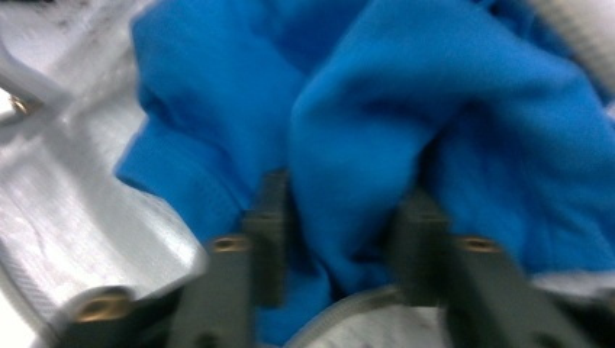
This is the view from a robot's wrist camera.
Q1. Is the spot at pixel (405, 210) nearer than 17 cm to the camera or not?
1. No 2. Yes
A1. 2

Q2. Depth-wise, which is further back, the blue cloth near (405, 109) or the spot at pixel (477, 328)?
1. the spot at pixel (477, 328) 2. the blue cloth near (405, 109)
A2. 2

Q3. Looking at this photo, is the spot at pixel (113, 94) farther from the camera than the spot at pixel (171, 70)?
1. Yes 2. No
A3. 1

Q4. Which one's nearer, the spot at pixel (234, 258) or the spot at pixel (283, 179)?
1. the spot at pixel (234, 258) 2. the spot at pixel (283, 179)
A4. 1

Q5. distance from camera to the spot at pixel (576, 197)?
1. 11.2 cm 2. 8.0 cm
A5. 2

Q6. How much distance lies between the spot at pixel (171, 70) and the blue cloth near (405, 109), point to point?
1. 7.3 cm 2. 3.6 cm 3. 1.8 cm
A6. 1

